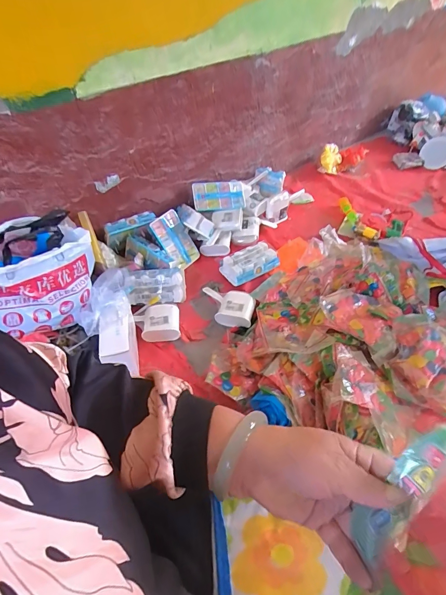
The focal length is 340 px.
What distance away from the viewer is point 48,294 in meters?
0.751

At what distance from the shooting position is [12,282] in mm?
691

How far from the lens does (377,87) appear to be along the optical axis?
154.1 centimetres

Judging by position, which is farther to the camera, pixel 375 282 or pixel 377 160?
pixel 377 160

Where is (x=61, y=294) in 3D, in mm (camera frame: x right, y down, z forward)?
(-371, -8, 777)

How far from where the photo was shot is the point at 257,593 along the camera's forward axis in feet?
0.950

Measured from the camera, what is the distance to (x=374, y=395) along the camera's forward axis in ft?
2.439

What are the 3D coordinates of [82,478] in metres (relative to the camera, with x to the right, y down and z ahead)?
(-0.091, 0.117, 0.219)

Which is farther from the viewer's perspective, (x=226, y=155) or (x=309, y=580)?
(x=226, y=155)

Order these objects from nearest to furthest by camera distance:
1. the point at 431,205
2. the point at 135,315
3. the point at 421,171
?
the point at 135,315 → the point at 431,205 → the point at 421,171

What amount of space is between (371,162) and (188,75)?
1.039 metres

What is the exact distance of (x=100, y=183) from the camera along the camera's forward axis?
103.0 centimetres

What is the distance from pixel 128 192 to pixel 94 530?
3.417ft

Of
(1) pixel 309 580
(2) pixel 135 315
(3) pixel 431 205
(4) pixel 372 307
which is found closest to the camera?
(1) pixel 309 580

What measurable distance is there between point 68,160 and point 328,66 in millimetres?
1026

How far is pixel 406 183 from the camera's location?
1.531 m

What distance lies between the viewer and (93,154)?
3.222ft

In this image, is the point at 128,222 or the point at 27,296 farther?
the point at 128,222

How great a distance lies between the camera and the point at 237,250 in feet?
3.785

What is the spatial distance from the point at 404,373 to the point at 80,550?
2.508 feet

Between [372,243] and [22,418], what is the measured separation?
49.35 inches

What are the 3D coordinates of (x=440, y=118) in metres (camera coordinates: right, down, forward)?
(1.080, -0.888, 1.689)

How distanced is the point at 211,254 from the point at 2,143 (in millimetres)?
662
